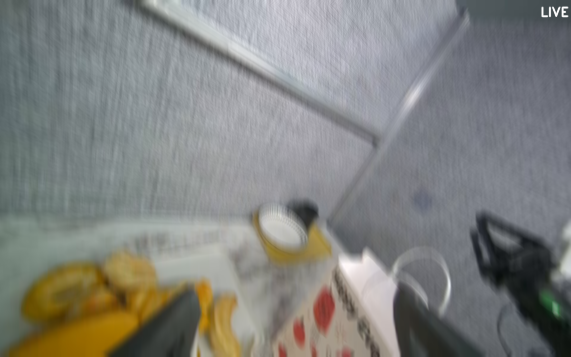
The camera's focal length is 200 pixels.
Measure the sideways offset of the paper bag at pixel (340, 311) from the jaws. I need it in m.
Right: 0.073 m.
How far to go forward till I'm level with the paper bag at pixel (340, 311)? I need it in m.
About 0.123 m.
